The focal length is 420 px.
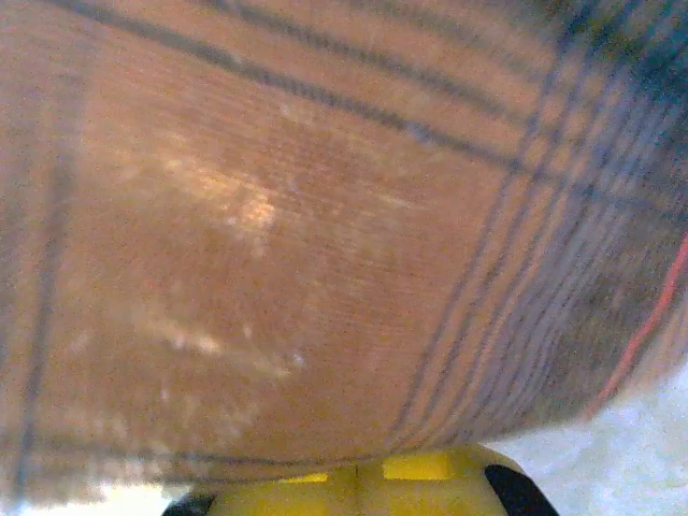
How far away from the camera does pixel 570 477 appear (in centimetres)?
13.4

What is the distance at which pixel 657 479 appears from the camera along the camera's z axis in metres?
0.133

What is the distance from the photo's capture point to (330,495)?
0.188 feet

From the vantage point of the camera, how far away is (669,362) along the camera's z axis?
0.383 feet

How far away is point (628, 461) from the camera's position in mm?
131

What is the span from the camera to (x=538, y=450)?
0.425ft

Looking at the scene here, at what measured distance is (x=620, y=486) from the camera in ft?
0.442

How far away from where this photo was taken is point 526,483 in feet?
0.193

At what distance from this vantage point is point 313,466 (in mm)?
73
